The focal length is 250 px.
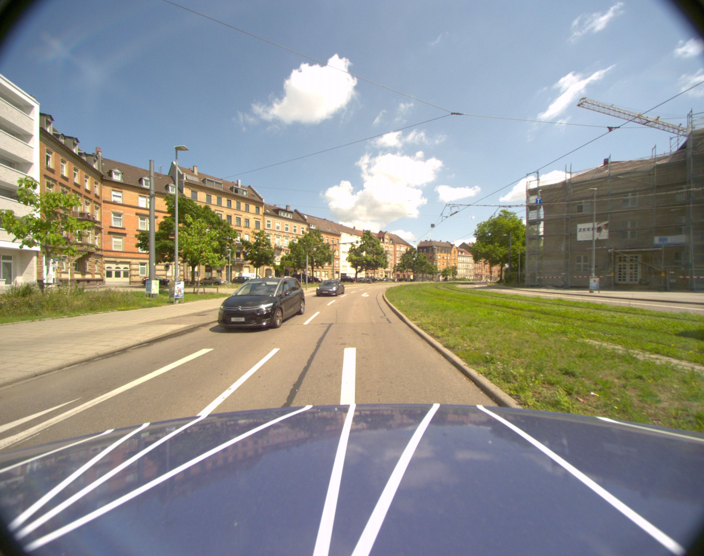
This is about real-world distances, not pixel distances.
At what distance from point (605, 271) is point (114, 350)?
40.6 m

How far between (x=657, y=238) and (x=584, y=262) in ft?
19.4

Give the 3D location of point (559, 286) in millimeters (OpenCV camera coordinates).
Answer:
(25347, 741, 30398)

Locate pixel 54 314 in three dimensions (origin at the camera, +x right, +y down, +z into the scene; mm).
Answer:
(-11240, 1268, 9302)

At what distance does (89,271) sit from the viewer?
33577 mm

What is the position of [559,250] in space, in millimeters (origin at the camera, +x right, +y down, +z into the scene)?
(24379, -3517, 29235)

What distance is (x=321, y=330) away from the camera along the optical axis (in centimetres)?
801

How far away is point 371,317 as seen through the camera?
10.3m

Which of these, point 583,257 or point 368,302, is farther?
point 583,257

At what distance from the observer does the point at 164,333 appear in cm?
745

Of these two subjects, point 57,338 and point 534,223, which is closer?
point 57,338

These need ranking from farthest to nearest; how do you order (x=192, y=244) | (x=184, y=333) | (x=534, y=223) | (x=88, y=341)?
1. (x=534, y=223)
2. (x=192, y=244)
3. (x=184, y=333)
4. (x=88, y=341)

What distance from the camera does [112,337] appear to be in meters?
6.82

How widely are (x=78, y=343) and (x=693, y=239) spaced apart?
44.1 metres

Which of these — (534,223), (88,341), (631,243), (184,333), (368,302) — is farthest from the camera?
(534,223)

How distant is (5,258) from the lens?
22897 millimetres

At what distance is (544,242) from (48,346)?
39.4 m

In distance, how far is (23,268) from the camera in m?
24.3

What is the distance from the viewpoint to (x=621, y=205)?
1021 inches

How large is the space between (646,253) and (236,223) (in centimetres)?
6204

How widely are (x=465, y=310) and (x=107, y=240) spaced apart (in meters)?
49.7

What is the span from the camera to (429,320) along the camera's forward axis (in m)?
8.65

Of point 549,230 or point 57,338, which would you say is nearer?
point 57,338
